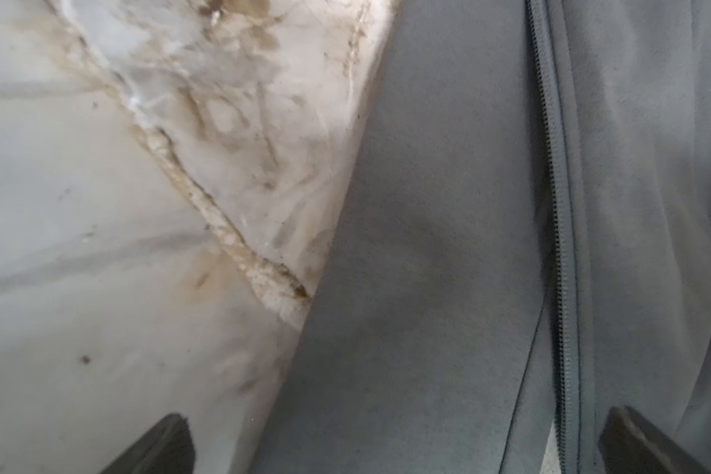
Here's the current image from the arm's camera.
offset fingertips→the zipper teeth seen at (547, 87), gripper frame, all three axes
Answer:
right by 6.2 cm / up by 5.1 cm / forward by 10.4 cm
